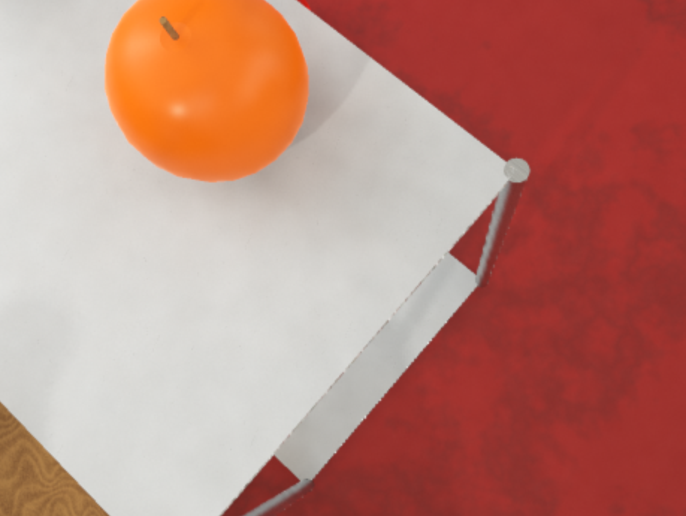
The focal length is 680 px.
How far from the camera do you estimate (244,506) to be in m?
0.522

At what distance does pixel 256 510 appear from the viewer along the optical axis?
37.3cm

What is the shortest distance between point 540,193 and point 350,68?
292 mm

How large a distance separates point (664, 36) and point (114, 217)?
0.470 m

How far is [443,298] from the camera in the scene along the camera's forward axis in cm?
52.6

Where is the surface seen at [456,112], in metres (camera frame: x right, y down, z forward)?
(0.094, -0.119, 0.559)

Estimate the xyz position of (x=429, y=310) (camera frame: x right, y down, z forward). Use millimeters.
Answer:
(67, 40, 525)

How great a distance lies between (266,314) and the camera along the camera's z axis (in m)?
0.273

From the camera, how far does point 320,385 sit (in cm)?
26.4

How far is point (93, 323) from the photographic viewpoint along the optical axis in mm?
282

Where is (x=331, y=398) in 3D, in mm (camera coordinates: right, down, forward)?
(-9, 107, 523)

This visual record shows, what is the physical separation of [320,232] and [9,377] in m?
0.137

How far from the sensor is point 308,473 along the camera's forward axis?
51.5 cm

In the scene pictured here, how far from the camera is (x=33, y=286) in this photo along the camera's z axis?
28.9 cm

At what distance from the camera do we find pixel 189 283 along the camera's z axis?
280 mm

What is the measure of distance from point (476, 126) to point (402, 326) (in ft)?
0.573
